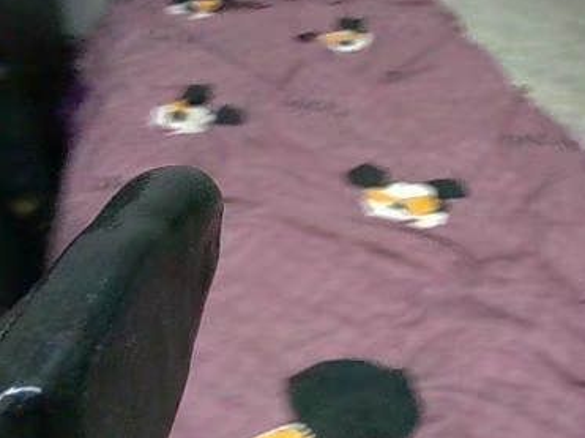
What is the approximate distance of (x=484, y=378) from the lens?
1.658 ft

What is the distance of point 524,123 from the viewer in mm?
830

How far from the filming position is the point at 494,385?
0.501 meters

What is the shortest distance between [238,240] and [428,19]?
66.0 centimetres

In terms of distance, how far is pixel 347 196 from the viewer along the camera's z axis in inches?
28.31

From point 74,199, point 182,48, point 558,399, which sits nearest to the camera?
point 558,399

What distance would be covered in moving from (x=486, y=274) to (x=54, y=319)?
1.906 ft

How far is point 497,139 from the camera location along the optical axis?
79.8 cm

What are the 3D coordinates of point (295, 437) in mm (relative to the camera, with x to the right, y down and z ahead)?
(4, 156, 481)

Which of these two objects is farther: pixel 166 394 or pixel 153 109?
pixel 153 109

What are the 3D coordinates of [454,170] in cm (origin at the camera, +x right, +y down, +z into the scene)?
(19.4, -5.7, 75.1)

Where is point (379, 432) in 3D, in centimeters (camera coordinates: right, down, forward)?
(6.4, 15.5, 47.7)

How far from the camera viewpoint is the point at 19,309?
7.0 cm

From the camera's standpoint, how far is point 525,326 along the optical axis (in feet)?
1.783

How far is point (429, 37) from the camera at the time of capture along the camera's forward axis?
1056mm

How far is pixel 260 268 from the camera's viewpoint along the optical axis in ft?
2.073

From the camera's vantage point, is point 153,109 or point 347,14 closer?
point 153,109

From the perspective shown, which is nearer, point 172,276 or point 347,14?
point 172,276

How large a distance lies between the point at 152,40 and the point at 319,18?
0.947 ft

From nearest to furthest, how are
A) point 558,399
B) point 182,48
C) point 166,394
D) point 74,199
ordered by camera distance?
point 166,394 < point 558,399 < point 74,199 < point 182,48

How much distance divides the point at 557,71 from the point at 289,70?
0.450 m

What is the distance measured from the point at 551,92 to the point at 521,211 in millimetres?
370
